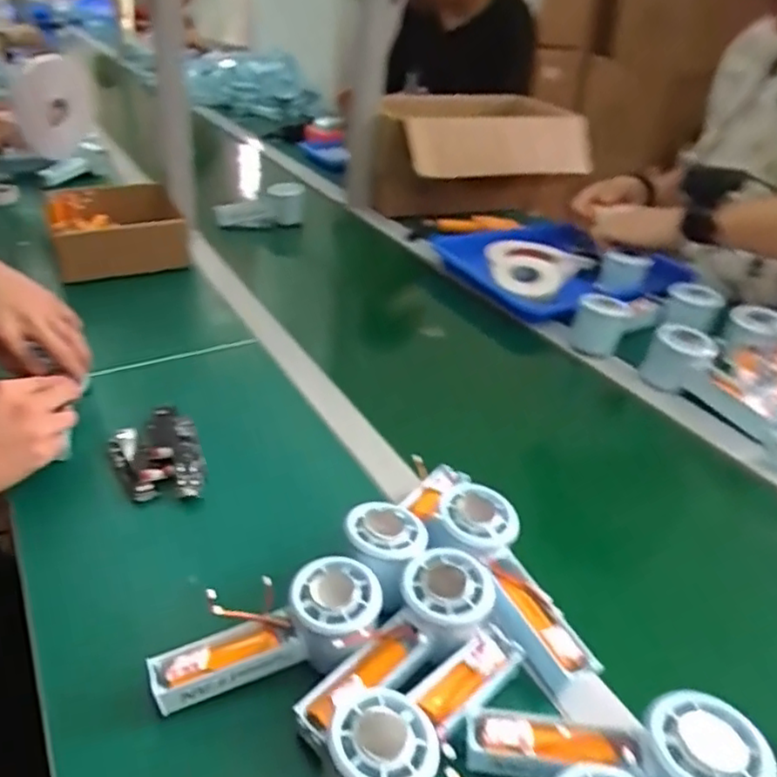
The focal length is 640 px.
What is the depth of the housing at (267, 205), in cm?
110.7
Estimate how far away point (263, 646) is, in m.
0.38
